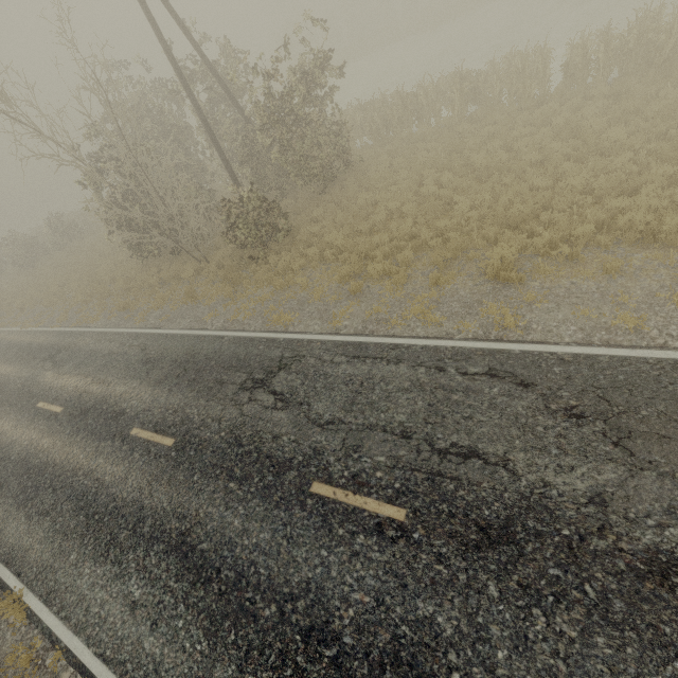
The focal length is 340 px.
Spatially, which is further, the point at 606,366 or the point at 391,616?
the point at 606,366

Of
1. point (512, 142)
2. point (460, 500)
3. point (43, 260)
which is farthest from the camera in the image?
point (43, 260)

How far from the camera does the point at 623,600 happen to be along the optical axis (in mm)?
3875

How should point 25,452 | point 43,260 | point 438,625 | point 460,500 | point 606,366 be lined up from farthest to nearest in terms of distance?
1. point 43,260
2. point 25,452
3. point 606,366
4. point 460,500
5. point 438,625

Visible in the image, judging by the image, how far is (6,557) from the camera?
7887 millimetres

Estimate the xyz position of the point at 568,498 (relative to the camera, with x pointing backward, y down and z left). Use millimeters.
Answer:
(-4691, 2206, -3174)

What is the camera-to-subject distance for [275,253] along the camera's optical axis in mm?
13688

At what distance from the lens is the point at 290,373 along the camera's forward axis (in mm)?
8422

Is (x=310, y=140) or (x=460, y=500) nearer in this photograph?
(x=460, y=500)

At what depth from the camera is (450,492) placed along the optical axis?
5.28 meters

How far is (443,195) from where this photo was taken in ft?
37.9

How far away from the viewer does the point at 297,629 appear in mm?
4852

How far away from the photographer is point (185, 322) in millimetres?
12562

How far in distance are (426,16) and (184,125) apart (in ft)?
101

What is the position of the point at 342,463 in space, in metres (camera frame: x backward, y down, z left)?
(-6.26, 2.30, -0.07)

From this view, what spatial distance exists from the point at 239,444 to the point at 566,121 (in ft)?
47.0

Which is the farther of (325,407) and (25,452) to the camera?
(25,452)

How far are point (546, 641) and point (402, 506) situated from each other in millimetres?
2185

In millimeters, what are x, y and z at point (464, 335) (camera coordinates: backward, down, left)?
(-7504, -82, -2779)

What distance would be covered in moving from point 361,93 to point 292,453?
32079mm

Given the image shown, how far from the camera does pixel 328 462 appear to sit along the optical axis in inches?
251

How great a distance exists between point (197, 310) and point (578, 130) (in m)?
14.7

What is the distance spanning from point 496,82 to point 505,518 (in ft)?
57.2
